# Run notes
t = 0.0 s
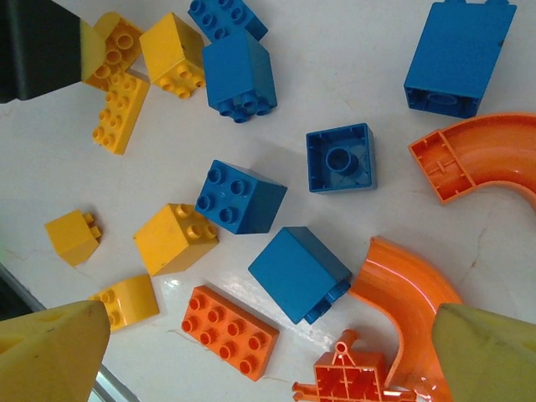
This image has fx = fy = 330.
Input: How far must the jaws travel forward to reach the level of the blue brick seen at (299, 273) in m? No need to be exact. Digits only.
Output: 0.06
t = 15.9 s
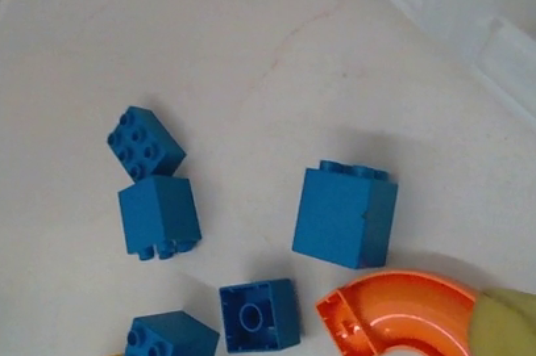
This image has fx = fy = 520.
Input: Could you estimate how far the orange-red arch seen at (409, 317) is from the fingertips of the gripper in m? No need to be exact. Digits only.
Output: 0.15
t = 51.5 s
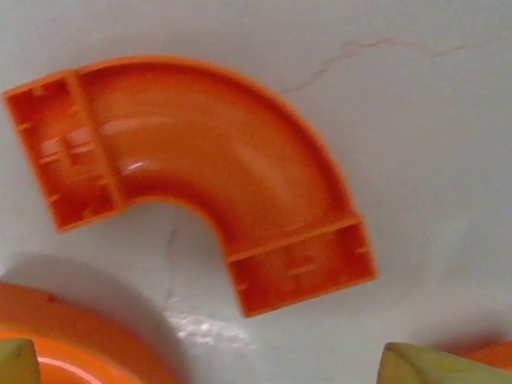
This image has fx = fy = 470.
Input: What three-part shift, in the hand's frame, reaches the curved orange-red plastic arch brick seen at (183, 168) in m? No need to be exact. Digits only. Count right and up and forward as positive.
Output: [-0.01, 0.03, 0.03]
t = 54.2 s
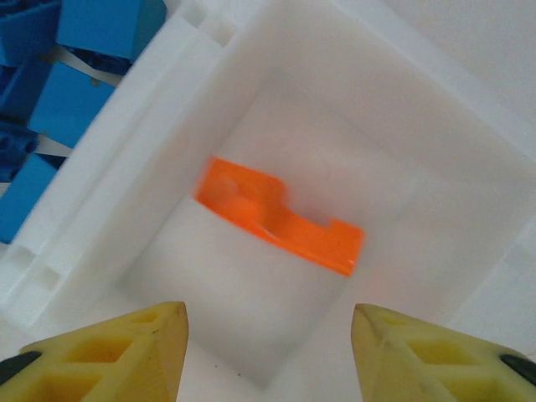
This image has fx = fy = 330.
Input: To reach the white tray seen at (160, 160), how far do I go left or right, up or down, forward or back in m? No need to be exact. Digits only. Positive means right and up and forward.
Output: [-0.03, 0.04, 0.03]
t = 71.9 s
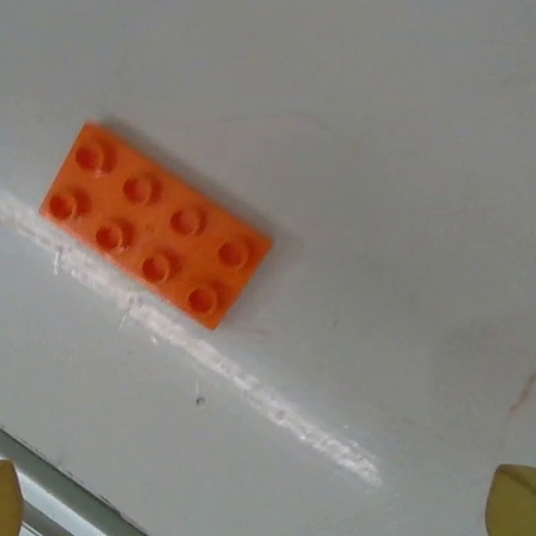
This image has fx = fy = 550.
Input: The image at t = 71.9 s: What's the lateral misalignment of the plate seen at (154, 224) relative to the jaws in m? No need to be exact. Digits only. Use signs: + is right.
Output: -0.03
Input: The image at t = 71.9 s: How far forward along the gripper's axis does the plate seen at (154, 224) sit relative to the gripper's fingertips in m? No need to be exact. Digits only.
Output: 0.08
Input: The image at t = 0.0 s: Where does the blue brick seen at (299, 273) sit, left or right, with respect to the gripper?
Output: right
